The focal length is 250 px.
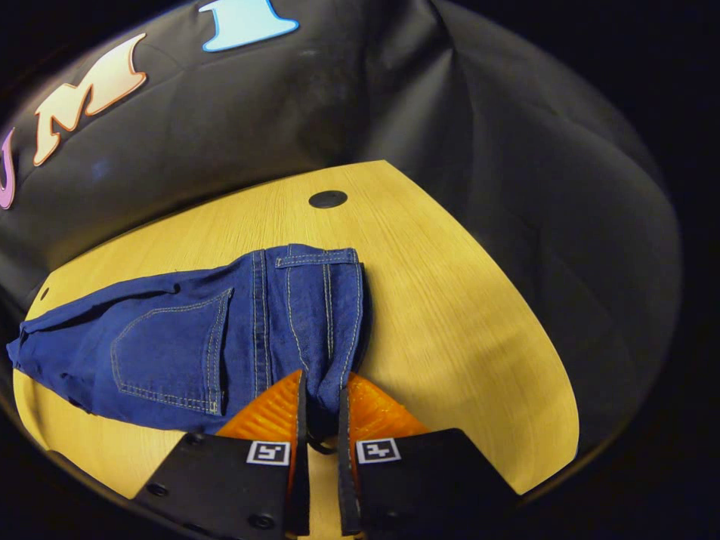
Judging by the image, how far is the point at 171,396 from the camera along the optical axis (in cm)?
11.6

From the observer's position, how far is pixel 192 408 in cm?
11.3

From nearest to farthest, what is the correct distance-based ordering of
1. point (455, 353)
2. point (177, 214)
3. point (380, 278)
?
1. point (455, 353)
2. point (380, 278)
3. point (177, 214)

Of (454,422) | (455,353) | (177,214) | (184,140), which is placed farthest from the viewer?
(177,214)

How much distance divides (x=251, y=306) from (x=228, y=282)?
0.051m

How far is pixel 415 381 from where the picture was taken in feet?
0.483

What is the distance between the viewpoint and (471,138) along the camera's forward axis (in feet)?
1.491

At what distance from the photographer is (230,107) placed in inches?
10.78

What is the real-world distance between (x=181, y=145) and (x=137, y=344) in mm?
372

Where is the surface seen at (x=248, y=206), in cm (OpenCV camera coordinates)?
(-17.8, -12.0, 35.5)

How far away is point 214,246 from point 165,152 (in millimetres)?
249

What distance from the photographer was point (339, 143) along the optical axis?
0.408 metres

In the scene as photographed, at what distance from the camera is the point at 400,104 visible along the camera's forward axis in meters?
0.378

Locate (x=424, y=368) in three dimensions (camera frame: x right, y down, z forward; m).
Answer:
(0.047, 0.077, 0.153)

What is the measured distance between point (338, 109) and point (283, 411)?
0.479 metres

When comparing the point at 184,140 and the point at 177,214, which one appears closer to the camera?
the point at 184,140

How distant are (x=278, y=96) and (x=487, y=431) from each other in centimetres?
53.2

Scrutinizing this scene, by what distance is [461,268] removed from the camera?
0.224 m

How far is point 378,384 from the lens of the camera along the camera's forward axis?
0.148 meters

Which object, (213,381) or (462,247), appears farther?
(462,247)

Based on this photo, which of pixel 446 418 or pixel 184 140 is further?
pixel 184 140

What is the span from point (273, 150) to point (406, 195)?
253 mm

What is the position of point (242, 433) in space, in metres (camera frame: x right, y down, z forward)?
(-0.042, 0.071, 0.065)
